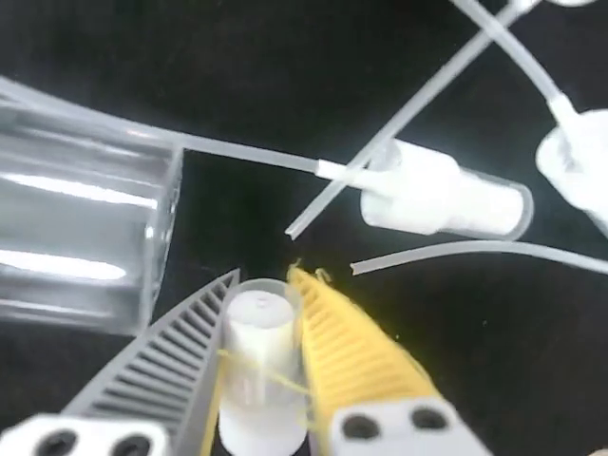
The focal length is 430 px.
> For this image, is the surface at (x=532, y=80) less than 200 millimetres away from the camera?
yep
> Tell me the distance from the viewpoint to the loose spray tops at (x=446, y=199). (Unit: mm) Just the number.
122
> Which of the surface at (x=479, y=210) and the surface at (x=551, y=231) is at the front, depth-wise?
surface at (x=479, y=210)
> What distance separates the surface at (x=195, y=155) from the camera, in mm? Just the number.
124
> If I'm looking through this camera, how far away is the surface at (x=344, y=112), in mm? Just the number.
130
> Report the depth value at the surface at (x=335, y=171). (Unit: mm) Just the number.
132
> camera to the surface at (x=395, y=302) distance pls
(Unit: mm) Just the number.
141
